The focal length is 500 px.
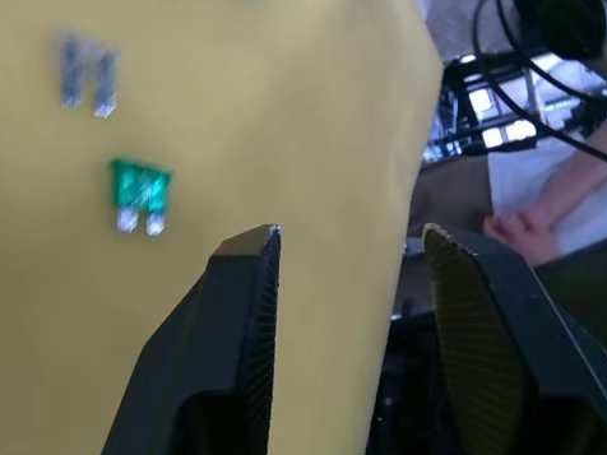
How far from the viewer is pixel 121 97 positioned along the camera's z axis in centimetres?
14.9

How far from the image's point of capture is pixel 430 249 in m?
0.101

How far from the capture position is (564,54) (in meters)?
0.413

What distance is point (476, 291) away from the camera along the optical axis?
0.073 m

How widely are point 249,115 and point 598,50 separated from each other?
0.338 metres

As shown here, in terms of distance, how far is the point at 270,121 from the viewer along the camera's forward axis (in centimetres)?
21.8

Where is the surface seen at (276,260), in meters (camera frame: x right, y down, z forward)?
(-0.005, 0.006, 0.094)

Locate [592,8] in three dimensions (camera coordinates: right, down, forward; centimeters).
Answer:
(22.8, -17.3, 38.1)

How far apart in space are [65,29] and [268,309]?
0.111 m

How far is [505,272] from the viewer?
73mm

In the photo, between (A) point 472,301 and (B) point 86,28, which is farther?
(B) point 86,28

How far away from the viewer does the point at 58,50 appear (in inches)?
5.31

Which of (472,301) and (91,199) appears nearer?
(472,301)

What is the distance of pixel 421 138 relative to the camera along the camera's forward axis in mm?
402

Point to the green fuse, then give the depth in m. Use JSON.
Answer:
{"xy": [140, 191], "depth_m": 0.142}

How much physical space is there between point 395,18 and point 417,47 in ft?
0.153

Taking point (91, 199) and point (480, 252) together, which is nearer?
point (480, 252)
